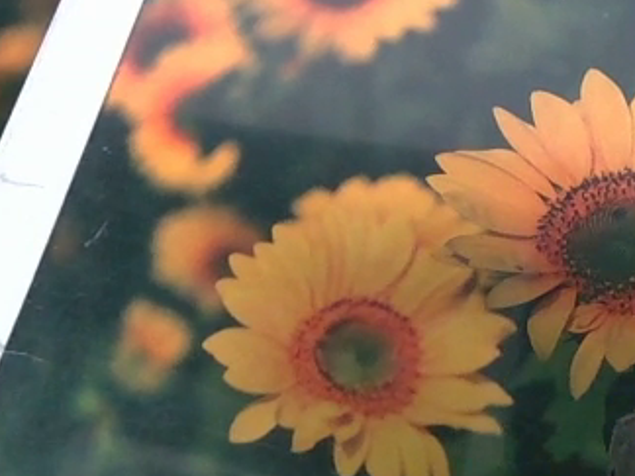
The nearer to the camera, of point (265, 132) and point (602, 357), is point (602, 357).
Measured in 3D, the distance from point (506, 418) to point (381, 228) is 4.4 cm.
In this image, the depth of point (543, 422) is roughly 14.0 cm.
The camera sees point (369, 228) at a depth of 16.0 cm.
Looking through the camera, point (381, 228) is about 16.0 cm away.
